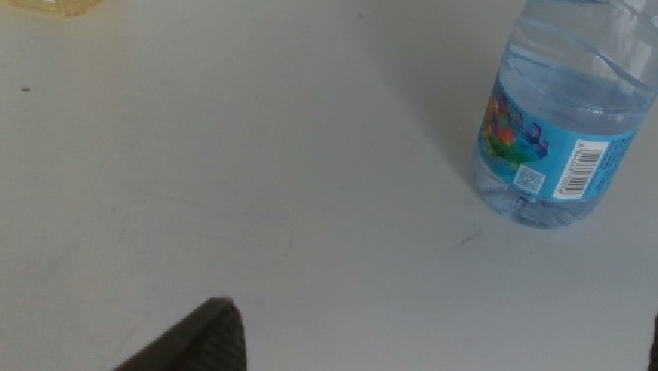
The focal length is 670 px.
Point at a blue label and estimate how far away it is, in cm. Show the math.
Position in the image: (556, 162)
Opposite edges: (481, 126), (614, 174)
Size in the image = √((614 - 481)² + (174 - 126)²) = 141 px
Actual size ≈ 6.0 cm
Distance from the camera = focal length · actual size / size in the image = 670 · 6.0 / 141 = 28.5 cm
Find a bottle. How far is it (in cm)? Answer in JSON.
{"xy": [596, 31], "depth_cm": 24.9}
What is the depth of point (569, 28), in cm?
25.5
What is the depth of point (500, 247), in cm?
29.5
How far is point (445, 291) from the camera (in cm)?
27.1
